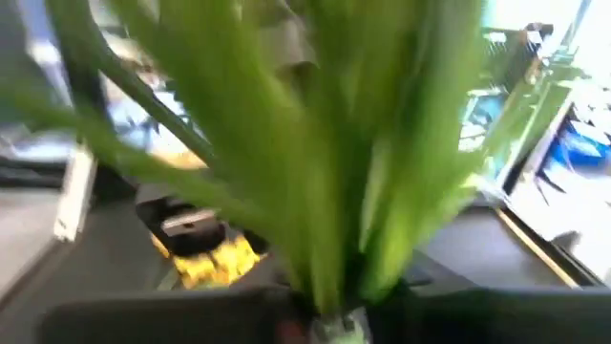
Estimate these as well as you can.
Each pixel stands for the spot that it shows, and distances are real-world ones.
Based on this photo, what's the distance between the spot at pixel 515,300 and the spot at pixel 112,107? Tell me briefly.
It comes to 551 mm.
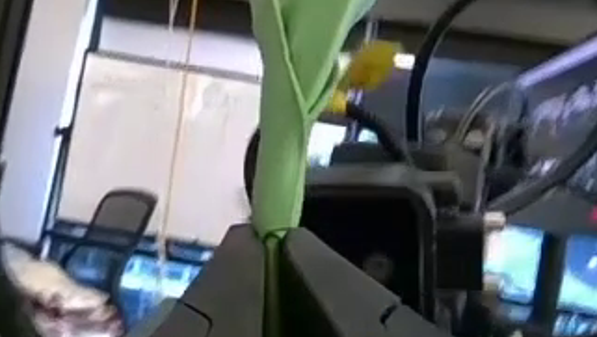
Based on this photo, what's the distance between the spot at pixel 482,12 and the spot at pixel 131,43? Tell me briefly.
It comes to 1923 mm.
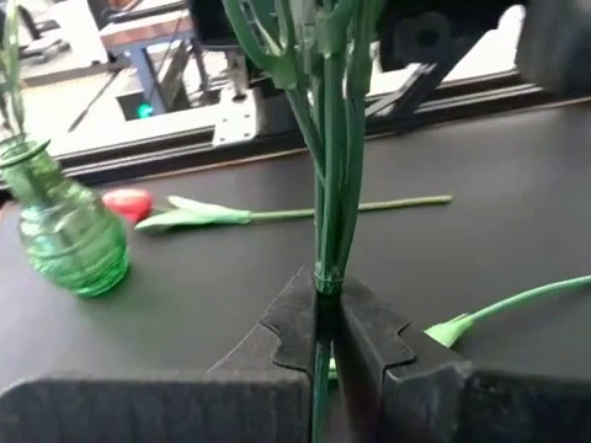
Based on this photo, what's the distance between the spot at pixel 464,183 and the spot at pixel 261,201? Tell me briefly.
It comes to 203 mm.
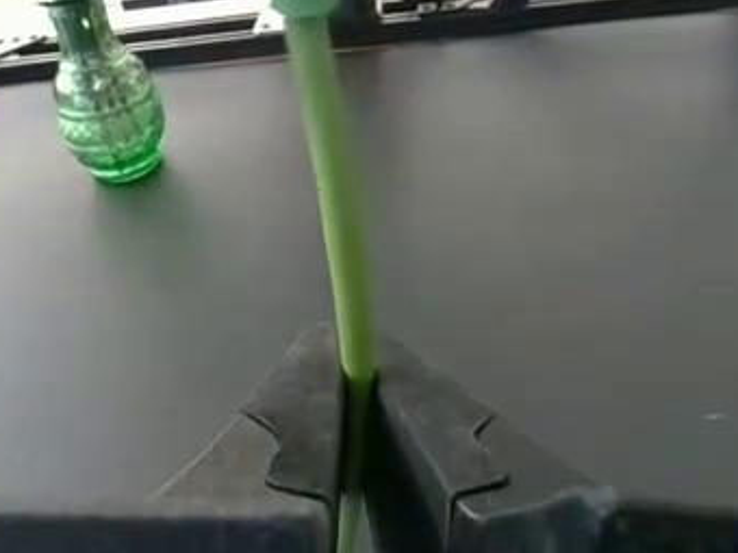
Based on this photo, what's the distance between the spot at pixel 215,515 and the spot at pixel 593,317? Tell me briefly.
It comes to 338 mm.
